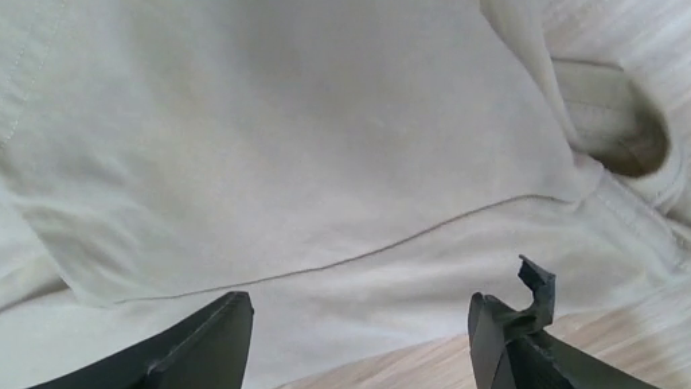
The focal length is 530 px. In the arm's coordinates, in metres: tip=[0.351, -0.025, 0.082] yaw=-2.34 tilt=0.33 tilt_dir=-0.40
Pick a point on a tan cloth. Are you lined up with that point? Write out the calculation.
Tan cloth: pixel (319, 116)
Spot straight below the gripper: (383, 191)
Gap right in the image ≈ -0.024 m
Gap up in the image ≈ 0.031 m
Image right, in the arm's axes = (cos(yaw), sin(yaw)) = (cos(-2.34), sin(-2.34)) = (-0.696, -0.718)
Image up, in the arm's axes = (-sin(yaw), cos(yaw)) = (0.718, -0.696)
Move = gap right × image right + gap up × image up = -0.024 × (-0.696, -0.718) + 0.031 × (0.718, -0.696) = (0.039, -0.004) m
Target = tip + move = (0.351, -0.025) + (0.039, -0.004) = (0.390, -0.029) m
Distance to move = √(0.039² + (-0.004)²) = 0.039 m
Lined up (within 0.02 m)? 0.039 ≥ 0.02, so no
